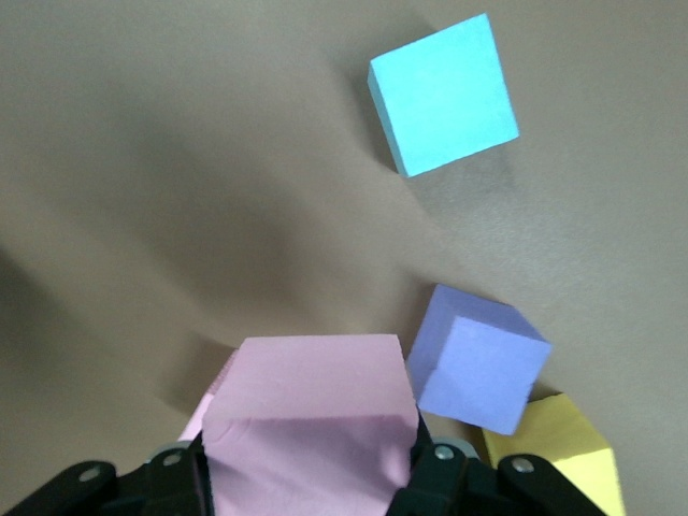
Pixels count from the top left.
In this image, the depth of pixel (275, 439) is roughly 11.3 centimeters.
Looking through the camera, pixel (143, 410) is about 31.5 centimeters away.
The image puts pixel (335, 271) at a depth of 28.5 centimeters.
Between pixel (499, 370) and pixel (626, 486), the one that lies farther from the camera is pixel (626, 486).
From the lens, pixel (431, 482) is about 9.9 centimeters away.
